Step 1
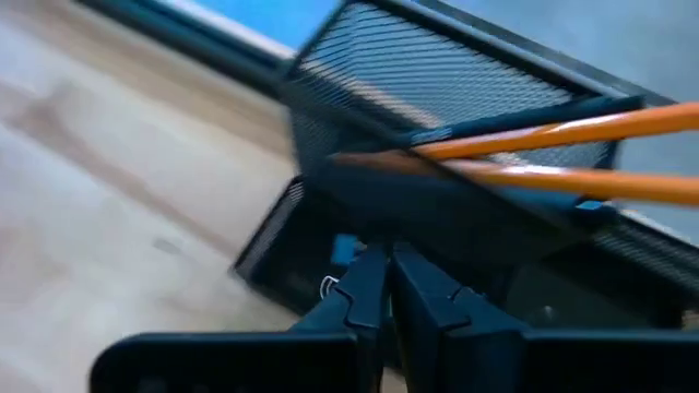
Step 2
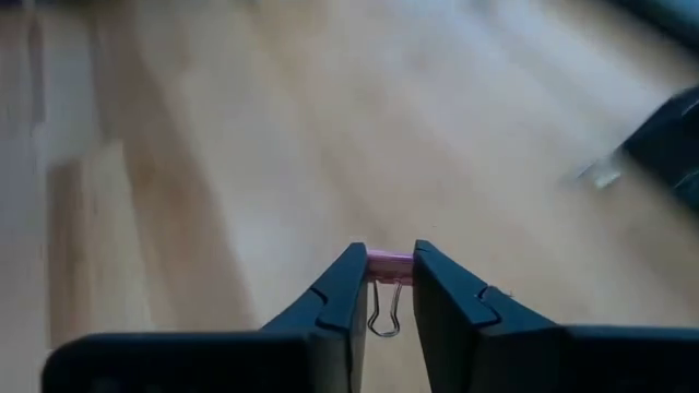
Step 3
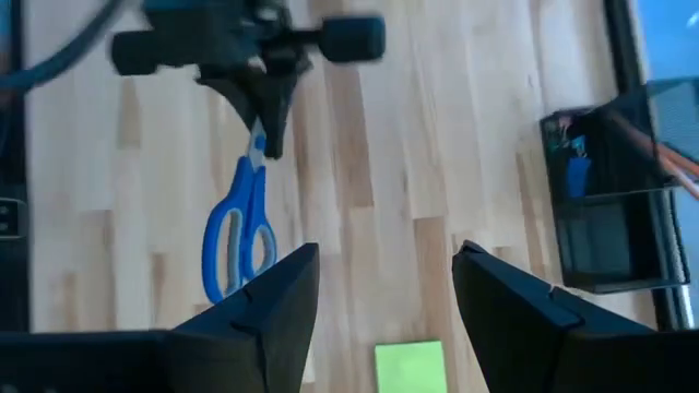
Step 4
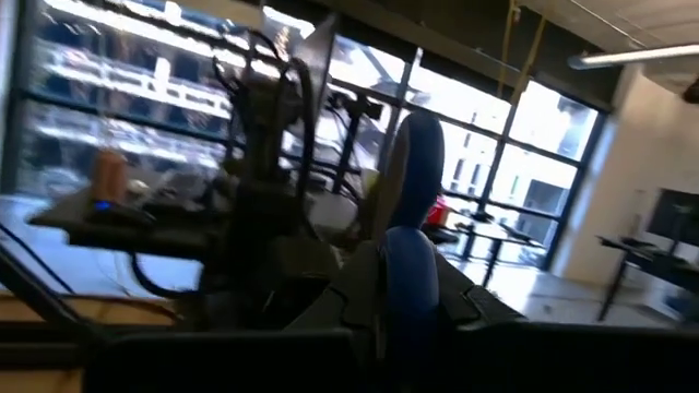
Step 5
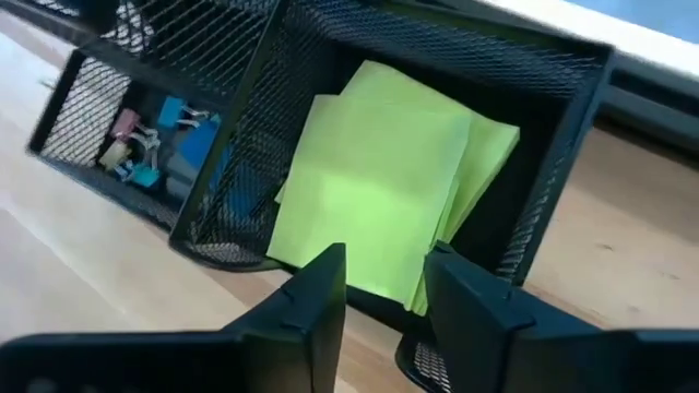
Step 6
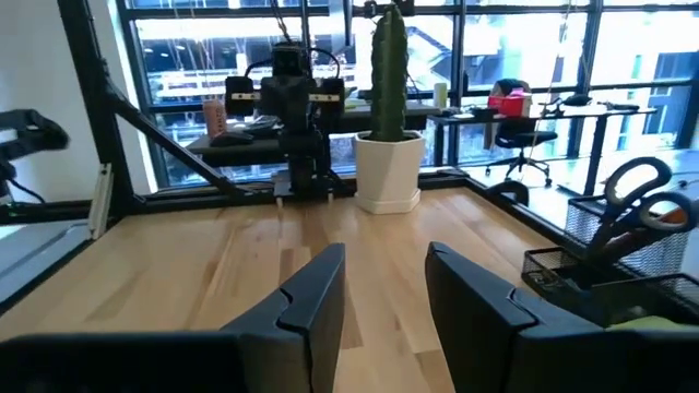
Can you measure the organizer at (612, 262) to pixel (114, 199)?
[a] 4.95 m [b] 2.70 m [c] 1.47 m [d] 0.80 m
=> [d]
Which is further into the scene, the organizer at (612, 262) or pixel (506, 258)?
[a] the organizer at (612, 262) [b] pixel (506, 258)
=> [b]
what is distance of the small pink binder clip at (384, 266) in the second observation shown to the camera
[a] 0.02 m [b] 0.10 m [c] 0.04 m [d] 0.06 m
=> [b]
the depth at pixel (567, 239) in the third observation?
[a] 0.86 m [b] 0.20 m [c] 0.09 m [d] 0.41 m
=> [d]
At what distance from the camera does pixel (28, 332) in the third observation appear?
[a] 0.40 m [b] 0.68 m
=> [a]
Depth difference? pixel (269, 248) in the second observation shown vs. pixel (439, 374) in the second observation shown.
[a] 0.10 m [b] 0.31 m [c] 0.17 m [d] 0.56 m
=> [a]
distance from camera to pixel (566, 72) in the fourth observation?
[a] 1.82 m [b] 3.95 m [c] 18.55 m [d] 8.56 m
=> [b]
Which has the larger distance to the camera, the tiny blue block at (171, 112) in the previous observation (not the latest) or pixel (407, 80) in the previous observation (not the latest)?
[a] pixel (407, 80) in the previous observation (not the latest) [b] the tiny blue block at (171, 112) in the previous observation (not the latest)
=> [b]
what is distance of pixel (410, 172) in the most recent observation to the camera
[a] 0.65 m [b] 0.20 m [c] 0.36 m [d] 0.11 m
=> [a]
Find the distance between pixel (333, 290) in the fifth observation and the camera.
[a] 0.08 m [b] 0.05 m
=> [a]
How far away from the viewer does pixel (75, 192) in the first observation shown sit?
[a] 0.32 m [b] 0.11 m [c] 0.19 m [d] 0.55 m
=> [c]
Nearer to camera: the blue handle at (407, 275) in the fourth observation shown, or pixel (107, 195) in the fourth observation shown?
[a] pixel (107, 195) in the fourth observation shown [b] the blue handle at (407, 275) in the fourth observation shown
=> [b]
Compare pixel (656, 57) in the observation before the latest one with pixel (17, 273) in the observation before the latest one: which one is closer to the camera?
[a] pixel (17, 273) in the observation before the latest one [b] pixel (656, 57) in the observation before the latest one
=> [b]
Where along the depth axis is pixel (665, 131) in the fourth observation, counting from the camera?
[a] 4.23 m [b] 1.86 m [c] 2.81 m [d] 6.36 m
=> [a]
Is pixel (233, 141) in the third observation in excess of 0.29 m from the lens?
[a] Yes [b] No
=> [a]
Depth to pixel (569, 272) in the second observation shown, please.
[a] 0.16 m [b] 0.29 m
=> [a]
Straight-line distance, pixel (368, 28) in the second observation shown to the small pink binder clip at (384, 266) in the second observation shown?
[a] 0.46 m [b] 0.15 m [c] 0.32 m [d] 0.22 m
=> [d]
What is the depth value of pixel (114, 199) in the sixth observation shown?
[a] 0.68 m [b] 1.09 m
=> [a]
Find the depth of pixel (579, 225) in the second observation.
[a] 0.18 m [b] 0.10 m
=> [a]
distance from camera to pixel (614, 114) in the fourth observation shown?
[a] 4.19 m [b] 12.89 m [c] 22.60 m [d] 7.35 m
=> [a]
